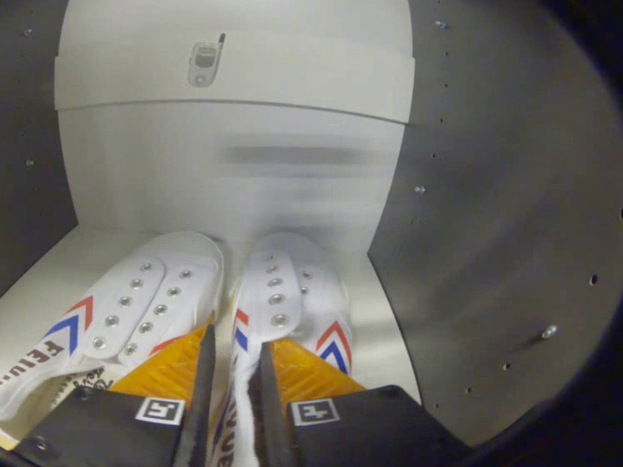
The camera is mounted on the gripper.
Are the camera and the point at 110,57 more than 0.06 m apart? Return a boolean.
True

Where along the depth axis is the point at 473,178, counting from the camera?
The depth is 0.136 m.

Camera distance of the point at 198,30?
Roughly 0.148 m.

Is the camera more than 0.33 m away from the point at 218,35? Return a boolean.
False

Please estimate how far the point at 239,149 lies from the point at 110,57.
Around 0.163 m.

Compute the depth of the point at 139,105 in camera coordinates.
Somewhere near 0.175 m.

Any idea how far the point at 198,30 is from the point at 139,105?
My estimate is 0.093 m.

